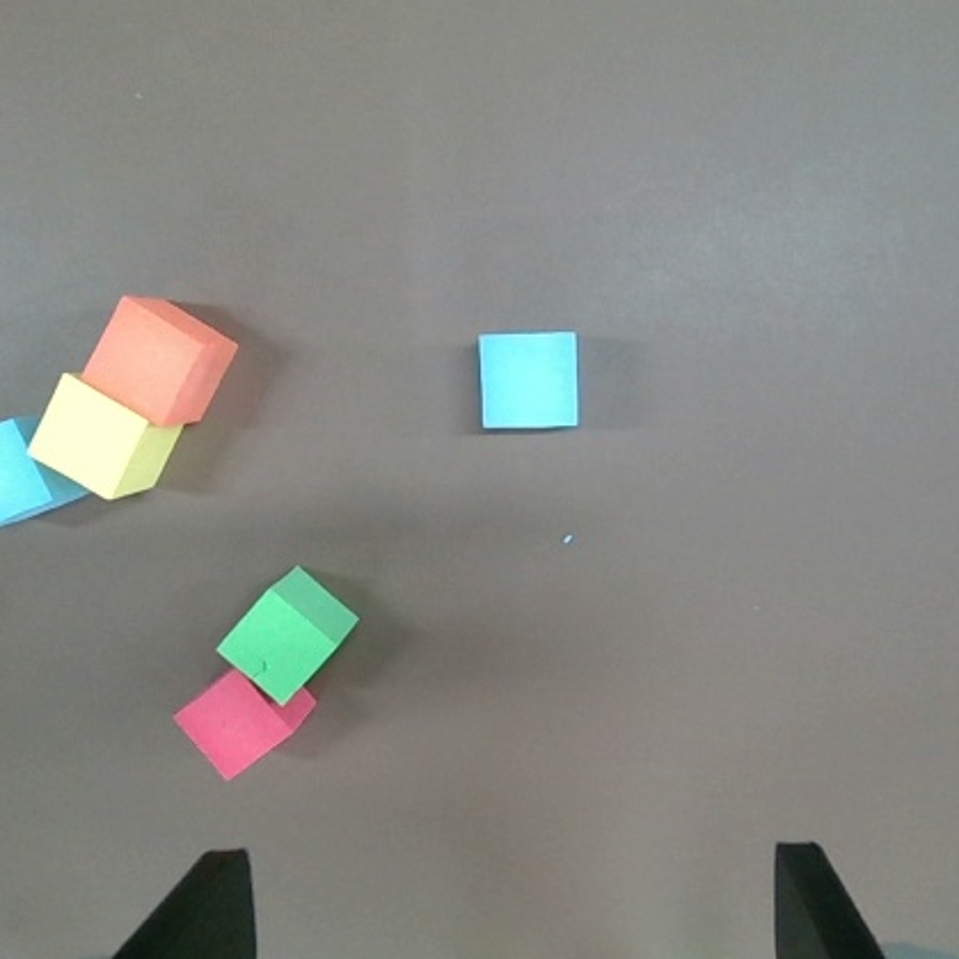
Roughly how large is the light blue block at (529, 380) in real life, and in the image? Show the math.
Physical size ≈ 5.9 cm
Edge pixels: (480, 383), (574, 379)
Apparent size = √((574 − 480)² + (383 − 379)²) = 94 px
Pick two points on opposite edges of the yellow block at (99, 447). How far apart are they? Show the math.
Physical size ≈ 5.8 cm
Edge pixels: (82, 485), (120, 406)
Apparent size = √((120 − 82)² + (485 − 406)²) = 88 px
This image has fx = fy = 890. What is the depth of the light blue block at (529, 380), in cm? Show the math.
Distance from the camera = focal length × physical size / apparent size = 890 × 5.9 / 94 = 55.9 cm
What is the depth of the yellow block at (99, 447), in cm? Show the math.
Distance from the camera = focal length × physical size / apparent size = 890 × 5.8 / 88 = 58.7 cm
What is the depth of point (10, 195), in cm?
59.6
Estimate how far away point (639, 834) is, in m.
0.68
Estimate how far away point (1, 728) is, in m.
0.67
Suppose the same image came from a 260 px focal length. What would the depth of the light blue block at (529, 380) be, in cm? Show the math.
Distance from the camera = focal length × physical size / apparent size = 260 × 5.9 / 94 = 16.3 cm
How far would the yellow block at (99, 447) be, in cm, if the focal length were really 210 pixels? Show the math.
Distance from the camera = focal length × physical size / apparent size = 210 × 5.8 / 88 = 13.8 cm
